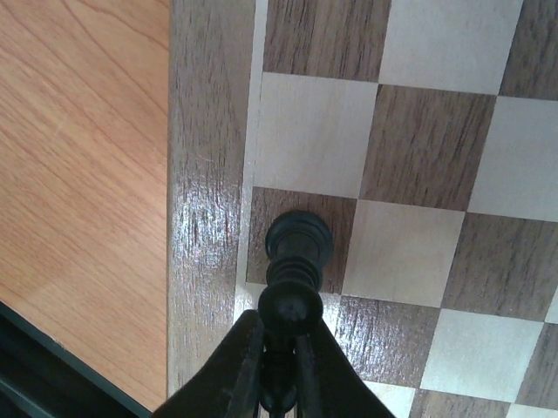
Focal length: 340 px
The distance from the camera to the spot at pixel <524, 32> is 3.1 inches.
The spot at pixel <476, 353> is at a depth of 4.1 inches.
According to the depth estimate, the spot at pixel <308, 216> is 3.8 inches from the camera.
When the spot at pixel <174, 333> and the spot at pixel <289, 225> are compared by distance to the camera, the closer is the spot at pixel <289, 225>.
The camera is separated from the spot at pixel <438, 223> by 3.7 inches.
